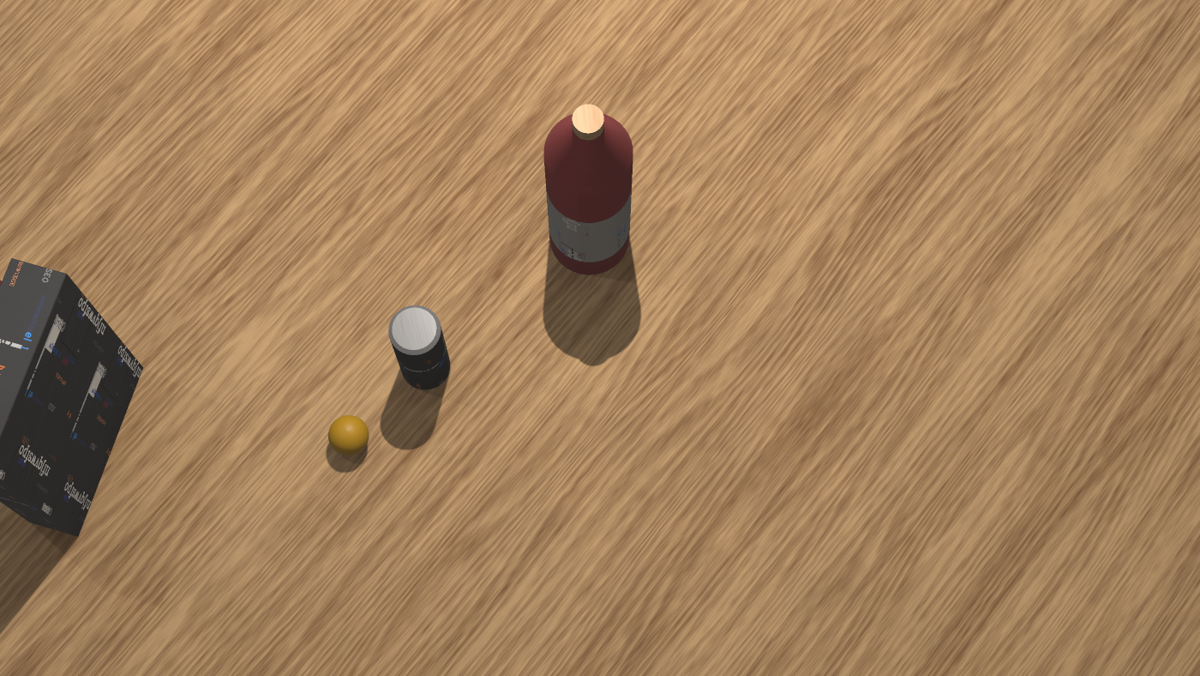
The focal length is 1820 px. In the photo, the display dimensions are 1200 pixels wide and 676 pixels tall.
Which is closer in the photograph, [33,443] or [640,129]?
[33,443]

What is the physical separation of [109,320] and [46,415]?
0.270 metres

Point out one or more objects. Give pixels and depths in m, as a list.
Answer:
- bottle [589, 190]: 1.774 m
- box [57, 396]: 1.740 m

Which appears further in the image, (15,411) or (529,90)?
(529,90)

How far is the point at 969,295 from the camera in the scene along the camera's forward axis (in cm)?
199.1

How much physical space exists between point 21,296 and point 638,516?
0.660m

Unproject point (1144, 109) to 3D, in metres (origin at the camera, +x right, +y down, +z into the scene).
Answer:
(0.615, -0.258, 2.059)

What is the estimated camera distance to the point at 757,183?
2.031 metres

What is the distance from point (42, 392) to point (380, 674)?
0.447 m

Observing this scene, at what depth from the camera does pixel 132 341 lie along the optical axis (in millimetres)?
1973

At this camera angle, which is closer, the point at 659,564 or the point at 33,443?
the point at 33,443

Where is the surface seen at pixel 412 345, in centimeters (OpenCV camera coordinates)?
(-18.8, 0.7, 183.2)

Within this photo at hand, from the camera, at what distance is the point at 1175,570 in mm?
1898

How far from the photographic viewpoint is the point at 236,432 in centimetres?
194.2

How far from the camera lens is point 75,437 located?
71.56 inches

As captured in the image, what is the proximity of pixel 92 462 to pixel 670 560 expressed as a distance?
23.94 inches

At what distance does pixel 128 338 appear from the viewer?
6.478 feet

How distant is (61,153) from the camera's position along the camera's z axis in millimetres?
2041
